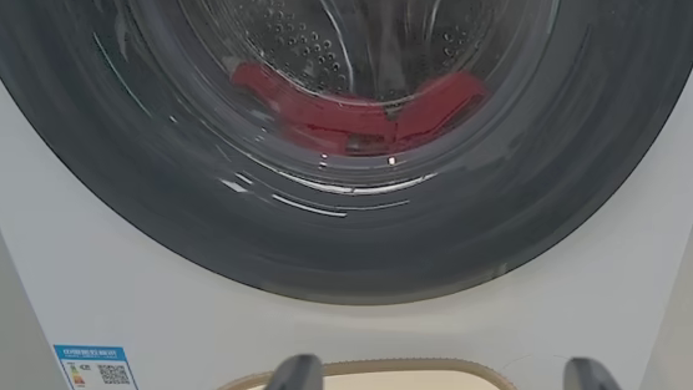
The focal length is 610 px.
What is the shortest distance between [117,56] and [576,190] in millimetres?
333

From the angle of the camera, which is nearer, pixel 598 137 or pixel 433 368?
pixel 598 137

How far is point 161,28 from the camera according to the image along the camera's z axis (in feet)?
1.583

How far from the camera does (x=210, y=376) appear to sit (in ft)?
1.950

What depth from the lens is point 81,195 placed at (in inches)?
20.44

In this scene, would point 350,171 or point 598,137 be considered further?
point 350,171

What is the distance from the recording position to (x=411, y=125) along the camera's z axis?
0.521 metres

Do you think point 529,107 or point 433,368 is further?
point 433,368

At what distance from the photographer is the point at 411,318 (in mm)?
543

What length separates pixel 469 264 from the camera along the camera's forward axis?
46.6 cm

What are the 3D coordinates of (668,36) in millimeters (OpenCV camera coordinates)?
(206, -104, 384)

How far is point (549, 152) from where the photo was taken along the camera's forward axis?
17.18 inches

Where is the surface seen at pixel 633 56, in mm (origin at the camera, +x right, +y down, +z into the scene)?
(189, -93, 396)

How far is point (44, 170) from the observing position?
20.25 inches

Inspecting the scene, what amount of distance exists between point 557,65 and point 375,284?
212 mm

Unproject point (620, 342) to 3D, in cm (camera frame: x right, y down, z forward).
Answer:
(26.0, 13.7, 53.5)

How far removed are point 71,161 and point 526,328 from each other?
389mm

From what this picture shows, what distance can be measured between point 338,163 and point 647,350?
0.342 metres

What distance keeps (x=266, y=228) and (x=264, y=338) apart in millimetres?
134

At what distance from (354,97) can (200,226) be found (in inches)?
6.53

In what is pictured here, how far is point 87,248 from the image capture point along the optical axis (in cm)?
54.3
